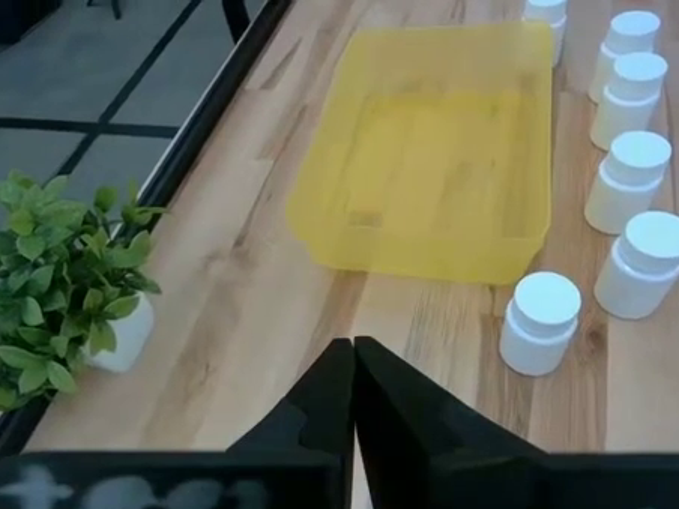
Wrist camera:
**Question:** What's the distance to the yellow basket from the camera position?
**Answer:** ~0.435 meters.

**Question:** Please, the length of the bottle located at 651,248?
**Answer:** ~0.075 meters.

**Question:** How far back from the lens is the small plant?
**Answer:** ~0.319 meters.

